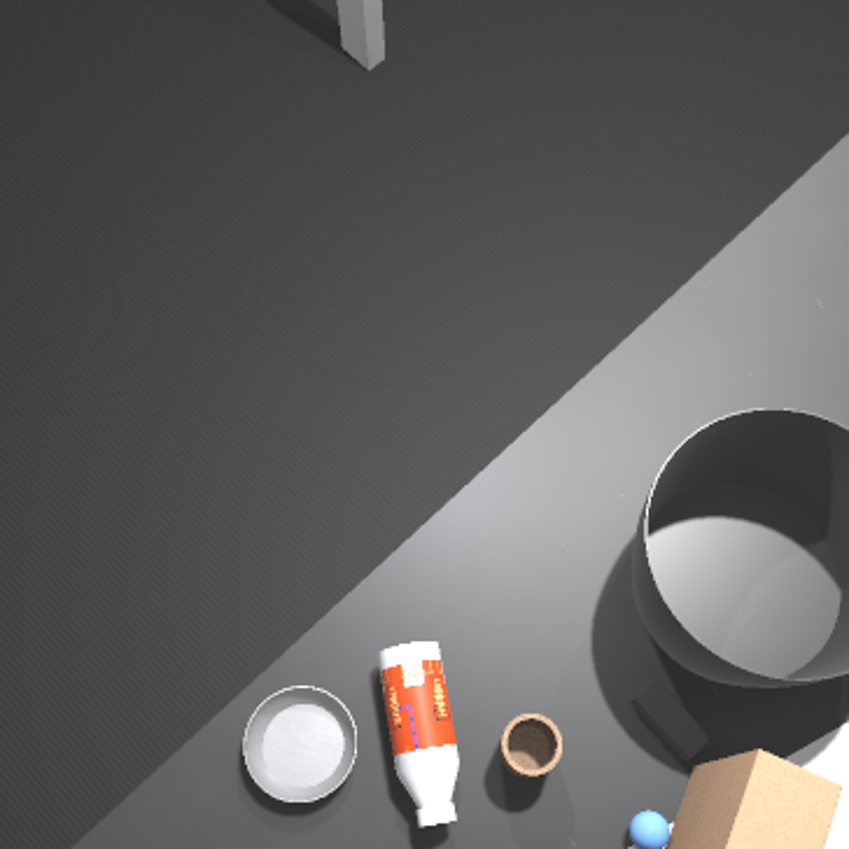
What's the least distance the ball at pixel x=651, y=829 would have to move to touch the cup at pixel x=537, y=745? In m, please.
0.08
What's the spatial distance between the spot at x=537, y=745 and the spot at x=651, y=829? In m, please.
0.11
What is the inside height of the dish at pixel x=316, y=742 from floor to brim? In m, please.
0.02
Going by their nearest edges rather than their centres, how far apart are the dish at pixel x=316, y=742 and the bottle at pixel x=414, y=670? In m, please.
0.03
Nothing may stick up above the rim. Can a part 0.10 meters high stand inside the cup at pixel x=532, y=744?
No.
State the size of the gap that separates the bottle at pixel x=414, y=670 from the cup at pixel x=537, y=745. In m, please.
0.03
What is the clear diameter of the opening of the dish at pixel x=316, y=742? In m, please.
0.09
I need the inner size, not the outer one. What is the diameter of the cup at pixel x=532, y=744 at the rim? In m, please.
0.04
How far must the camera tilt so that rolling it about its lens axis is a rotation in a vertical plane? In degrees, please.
68
